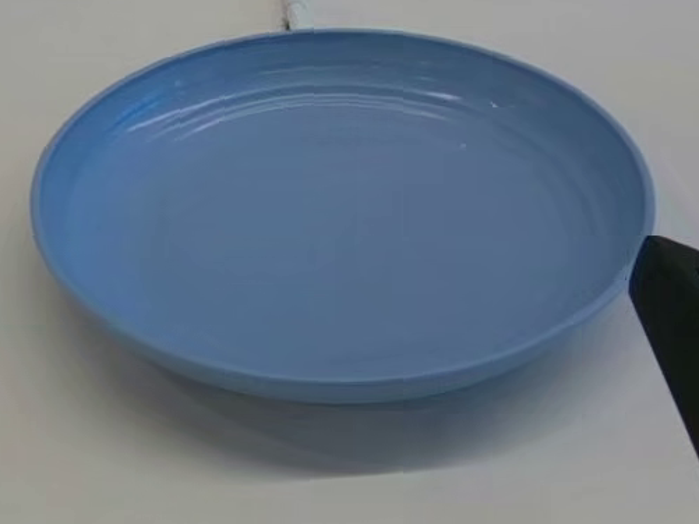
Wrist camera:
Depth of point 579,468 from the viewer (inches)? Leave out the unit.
9.6
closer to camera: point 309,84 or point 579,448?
point 579,448
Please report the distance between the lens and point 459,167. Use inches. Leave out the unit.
13.4
